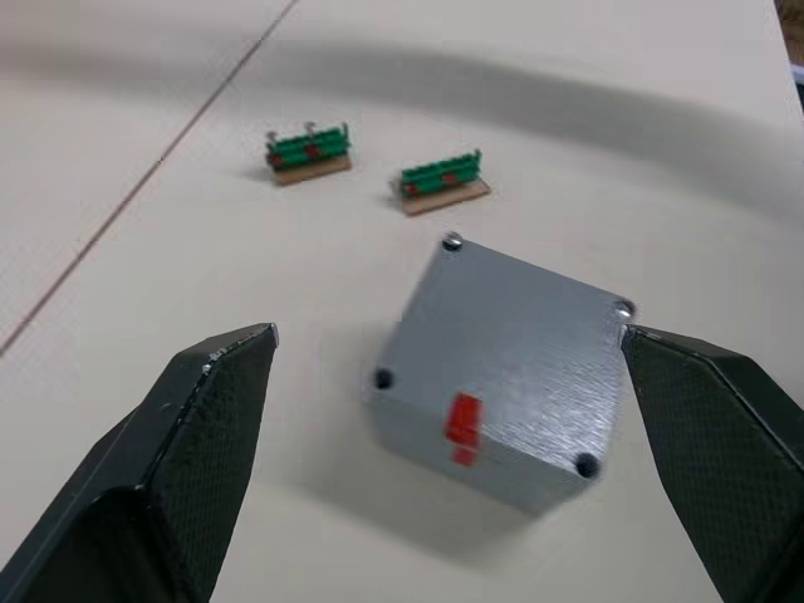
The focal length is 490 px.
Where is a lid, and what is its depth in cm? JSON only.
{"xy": [509, 353], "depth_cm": 14.5}
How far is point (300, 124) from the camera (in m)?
0.271
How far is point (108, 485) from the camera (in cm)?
5.6
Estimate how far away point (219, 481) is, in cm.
7.1
